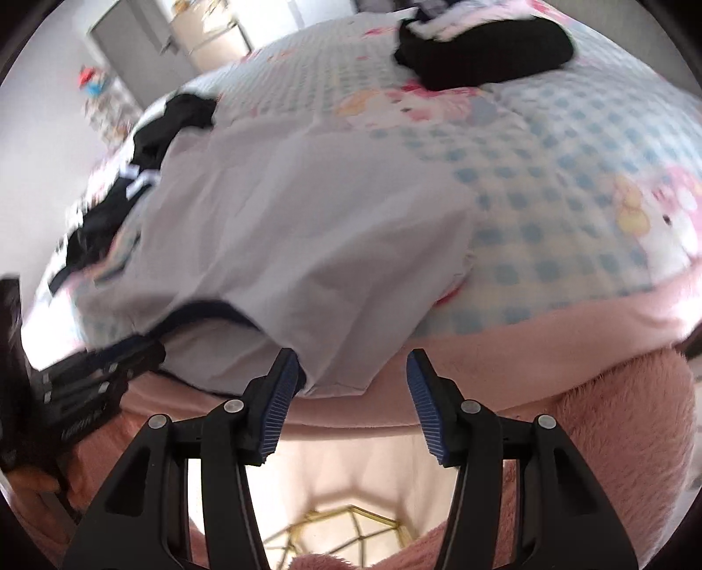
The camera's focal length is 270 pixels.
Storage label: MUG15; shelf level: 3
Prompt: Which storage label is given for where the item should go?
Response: MUG15

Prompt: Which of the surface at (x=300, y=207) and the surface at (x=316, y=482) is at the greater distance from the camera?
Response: surface at (x=316, y=482)

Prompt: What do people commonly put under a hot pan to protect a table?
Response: A trivet

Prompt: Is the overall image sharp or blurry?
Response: Blurry

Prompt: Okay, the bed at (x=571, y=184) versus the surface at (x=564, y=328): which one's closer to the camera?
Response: surface at (x=564, y=328)

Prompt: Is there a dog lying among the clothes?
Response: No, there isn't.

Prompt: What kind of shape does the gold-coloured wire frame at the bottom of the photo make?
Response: It makes an angular, many-sided geometric shape.

